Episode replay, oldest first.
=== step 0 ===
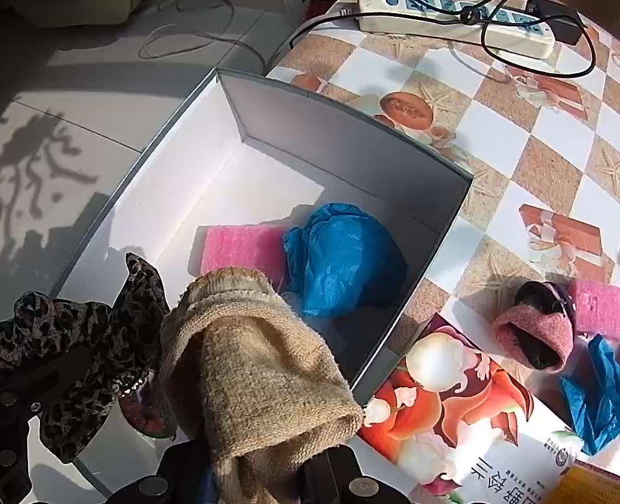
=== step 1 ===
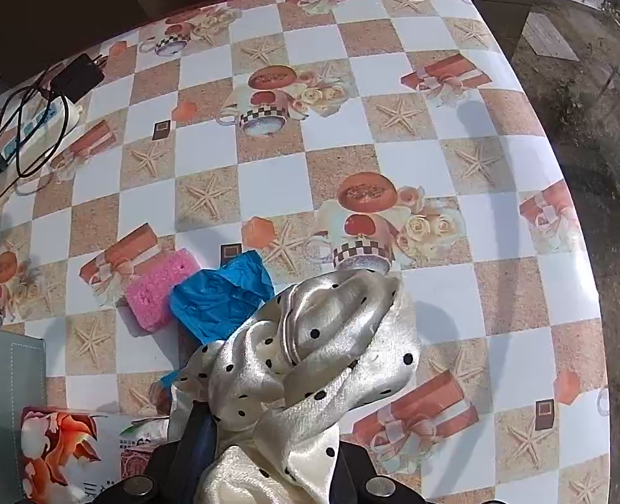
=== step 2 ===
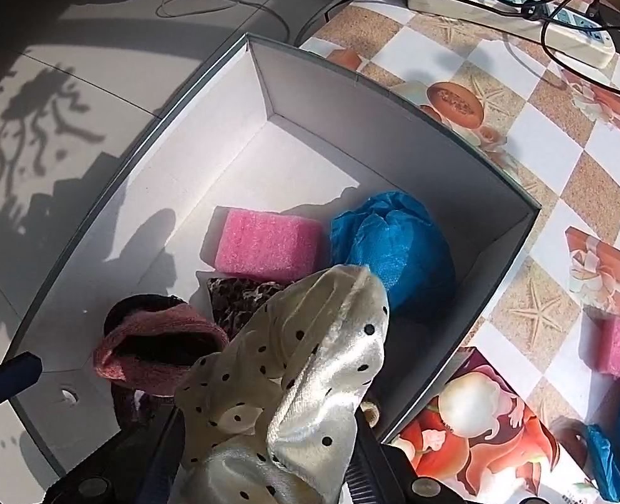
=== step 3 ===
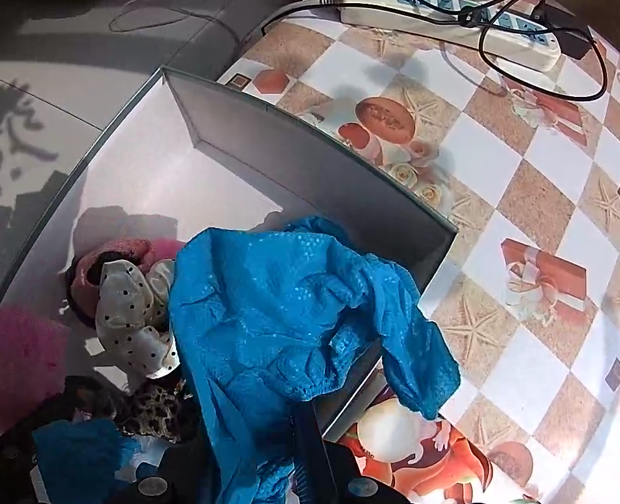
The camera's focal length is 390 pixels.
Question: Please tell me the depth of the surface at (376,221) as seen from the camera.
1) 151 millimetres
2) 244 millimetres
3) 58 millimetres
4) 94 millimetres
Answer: 2)

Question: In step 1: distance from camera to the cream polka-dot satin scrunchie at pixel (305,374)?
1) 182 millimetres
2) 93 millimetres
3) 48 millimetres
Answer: 2)

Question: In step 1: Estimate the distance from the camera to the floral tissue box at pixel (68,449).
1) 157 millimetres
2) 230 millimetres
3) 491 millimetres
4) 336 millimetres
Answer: 2)

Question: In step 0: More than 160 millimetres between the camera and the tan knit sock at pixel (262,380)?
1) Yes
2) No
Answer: 2)

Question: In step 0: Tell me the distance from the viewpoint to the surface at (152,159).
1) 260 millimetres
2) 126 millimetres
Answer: 1)

